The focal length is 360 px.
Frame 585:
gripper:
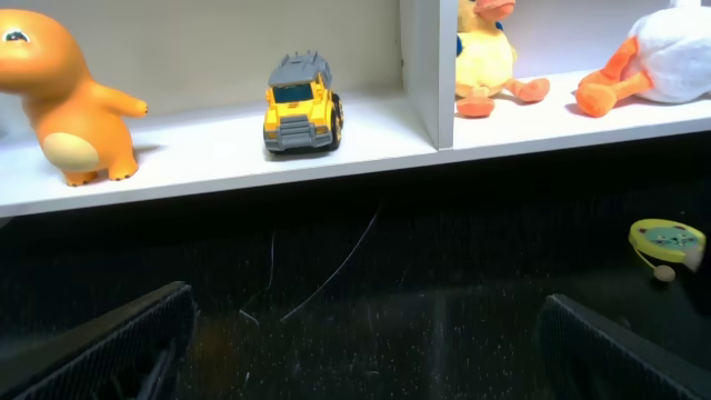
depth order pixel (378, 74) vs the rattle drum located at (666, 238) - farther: Pixel (378, 74)
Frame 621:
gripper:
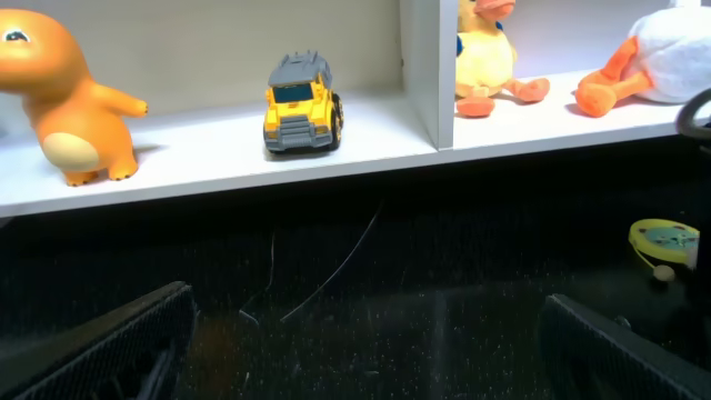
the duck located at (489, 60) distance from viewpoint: 0.331 m
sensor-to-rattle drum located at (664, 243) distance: 0.290 m
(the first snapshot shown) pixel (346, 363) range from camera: 0.247 m
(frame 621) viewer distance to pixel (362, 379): 0.236 m
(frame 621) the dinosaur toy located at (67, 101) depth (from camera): 0.275 m
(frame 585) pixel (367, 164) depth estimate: 0.292 m
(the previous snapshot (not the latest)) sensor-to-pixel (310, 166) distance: 0.295 m
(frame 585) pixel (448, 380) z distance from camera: 0.229 m
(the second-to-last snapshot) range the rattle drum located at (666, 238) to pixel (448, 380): 0.225 m
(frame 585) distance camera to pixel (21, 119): 0.464 m
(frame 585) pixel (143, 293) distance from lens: 0.332 m
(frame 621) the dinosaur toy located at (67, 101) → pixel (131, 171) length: 0.071 m
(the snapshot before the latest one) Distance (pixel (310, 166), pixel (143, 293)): 0.199 m
